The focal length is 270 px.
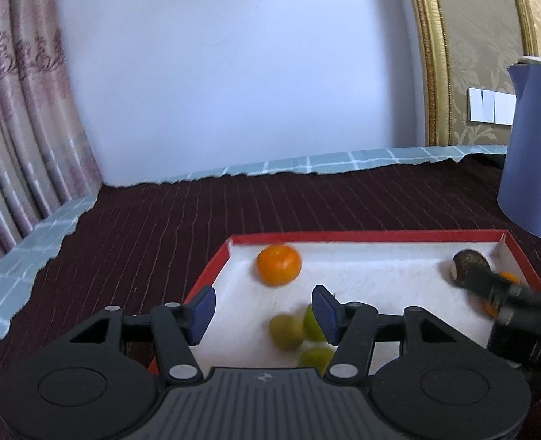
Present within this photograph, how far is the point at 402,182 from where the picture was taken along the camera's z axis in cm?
40.7

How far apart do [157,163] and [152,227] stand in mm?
609

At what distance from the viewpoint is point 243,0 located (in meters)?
0.592

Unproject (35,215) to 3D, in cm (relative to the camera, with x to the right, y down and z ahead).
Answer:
(-78.1, -2.0, 66.2)

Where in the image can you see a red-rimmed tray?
[376,235]

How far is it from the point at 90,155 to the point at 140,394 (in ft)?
3.973

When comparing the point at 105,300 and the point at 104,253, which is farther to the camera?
the point at 104,253

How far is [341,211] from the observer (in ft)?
1.209

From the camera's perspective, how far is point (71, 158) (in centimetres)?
90.9

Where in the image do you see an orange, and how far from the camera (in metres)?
[279,265], 0.254 metres

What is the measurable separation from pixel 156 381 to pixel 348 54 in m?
0.802

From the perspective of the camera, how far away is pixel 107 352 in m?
0.060

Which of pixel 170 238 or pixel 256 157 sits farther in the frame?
pixel 256 157

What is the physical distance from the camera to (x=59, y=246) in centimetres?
43.1

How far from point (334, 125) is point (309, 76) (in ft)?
0.529

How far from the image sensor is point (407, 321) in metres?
0.082

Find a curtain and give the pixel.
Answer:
(22, 129)

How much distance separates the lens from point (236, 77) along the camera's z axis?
0.731 meters

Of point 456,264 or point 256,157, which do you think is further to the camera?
point 256,157

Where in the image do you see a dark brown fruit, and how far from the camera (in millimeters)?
(469, 266), 202 millimeters

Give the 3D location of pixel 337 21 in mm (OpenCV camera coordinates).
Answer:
(185, -543, 586)
